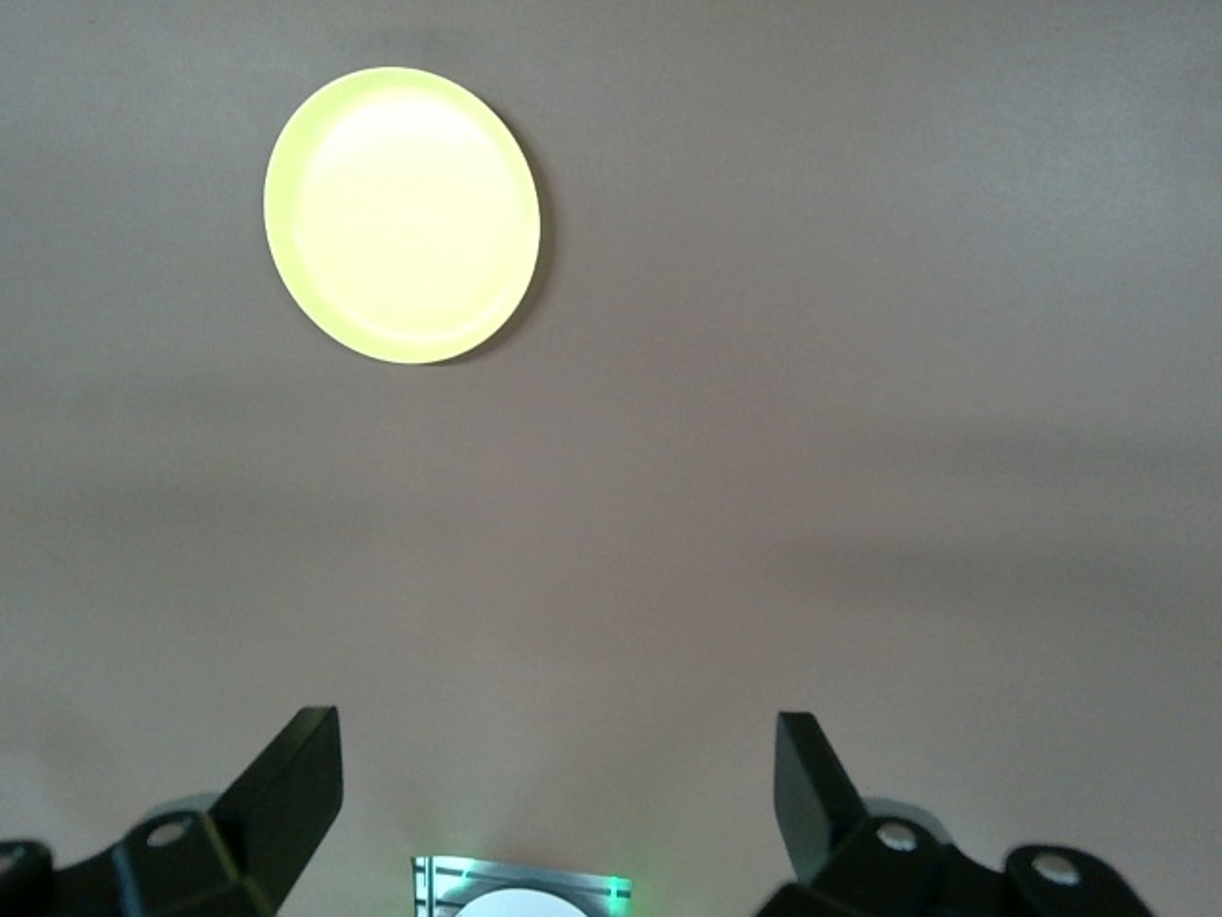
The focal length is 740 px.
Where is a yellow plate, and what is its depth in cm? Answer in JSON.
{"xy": [401, 201], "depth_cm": 49.0}
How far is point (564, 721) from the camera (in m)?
0.599
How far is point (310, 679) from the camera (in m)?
0.608
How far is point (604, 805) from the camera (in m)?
0.620
